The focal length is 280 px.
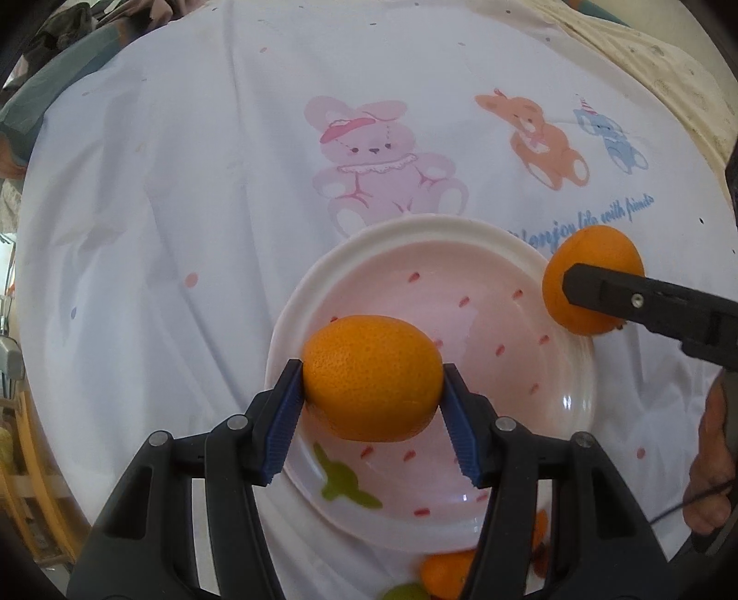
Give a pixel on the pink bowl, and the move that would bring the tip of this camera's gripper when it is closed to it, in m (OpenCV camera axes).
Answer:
(295,323), offset (-0.040, -0.020, 0.019)

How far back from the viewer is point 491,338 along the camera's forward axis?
17.0 cm

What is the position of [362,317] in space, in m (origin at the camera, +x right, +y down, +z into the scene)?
(-0.003, 0.008, 0.114)

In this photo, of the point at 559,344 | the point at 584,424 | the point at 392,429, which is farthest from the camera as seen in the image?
the point at 559,344

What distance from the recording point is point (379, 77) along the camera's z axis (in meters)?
0.230

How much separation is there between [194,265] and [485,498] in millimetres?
236

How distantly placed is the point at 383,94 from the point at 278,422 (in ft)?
0.911

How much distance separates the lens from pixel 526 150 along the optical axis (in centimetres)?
20.9

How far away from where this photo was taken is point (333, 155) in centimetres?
20.3

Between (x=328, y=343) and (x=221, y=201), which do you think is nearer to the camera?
(x=328, y=343)

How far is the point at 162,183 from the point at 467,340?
10.43 inches

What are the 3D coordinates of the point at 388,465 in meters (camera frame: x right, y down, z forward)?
(0.010, 0.098, 0.143)

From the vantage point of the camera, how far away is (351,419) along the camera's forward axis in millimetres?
94

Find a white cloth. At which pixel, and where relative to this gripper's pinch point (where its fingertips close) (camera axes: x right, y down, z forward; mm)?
[161, 230], offset (-156, -84, 36)

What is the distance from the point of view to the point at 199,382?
0.139 m

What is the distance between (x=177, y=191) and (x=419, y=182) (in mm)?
191

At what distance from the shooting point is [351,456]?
141mm

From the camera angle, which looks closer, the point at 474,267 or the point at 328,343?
the point at 328,343

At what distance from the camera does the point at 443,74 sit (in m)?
0.236
